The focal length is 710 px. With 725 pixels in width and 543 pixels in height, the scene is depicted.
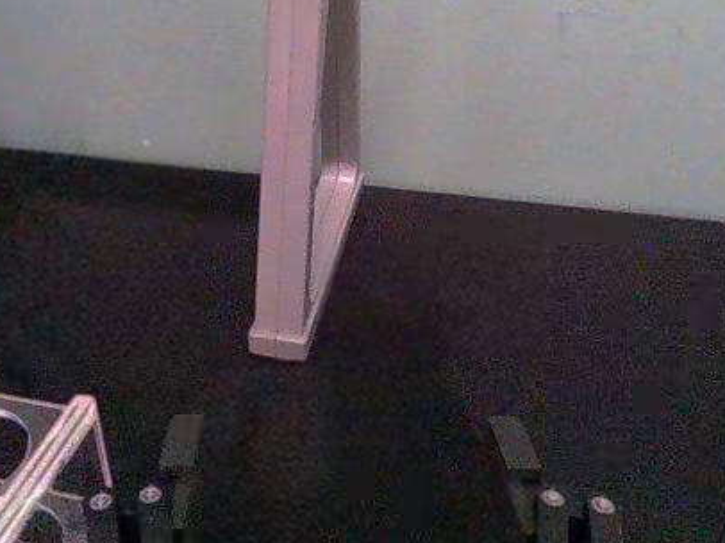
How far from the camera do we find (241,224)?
0.399 metres

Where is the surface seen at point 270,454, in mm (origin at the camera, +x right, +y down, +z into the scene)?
(-34, 67, 264)

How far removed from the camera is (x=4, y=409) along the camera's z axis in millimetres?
164

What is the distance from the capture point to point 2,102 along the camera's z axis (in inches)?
18.02

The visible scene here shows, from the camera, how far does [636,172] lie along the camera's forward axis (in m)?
0.426

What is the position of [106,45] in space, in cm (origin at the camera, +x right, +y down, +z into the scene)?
(-16.3, -14.4, 42.7)

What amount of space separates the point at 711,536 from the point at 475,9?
0.908 ft

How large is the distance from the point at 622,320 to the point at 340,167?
176 millimetres

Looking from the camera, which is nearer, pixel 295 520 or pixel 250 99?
pixel 295 520

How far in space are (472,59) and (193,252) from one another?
0.192 m

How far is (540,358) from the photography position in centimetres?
31.8

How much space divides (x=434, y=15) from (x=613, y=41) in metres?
0.099

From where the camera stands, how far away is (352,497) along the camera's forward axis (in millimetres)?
251

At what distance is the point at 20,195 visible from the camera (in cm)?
41.4

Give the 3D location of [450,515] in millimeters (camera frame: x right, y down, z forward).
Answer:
(30, 82, 248)

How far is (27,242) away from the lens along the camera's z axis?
1.213 ft

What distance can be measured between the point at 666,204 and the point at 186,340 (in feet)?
0.975

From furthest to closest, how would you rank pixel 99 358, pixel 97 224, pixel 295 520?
1. pixel 97 224
2. pixel 99 358
3. pixel 295 520

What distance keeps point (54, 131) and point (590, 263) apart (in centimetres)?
35.5

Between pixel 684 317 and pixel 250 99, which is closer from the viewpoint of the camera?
pixel 684 317

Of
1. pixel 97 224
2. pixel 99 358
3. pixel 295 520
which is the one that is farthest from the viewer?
pixel 97 224

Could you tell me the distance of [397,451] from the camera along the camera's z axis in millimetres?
269

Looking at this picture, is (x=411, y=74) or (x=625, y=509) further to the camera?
(x=411, y=74)
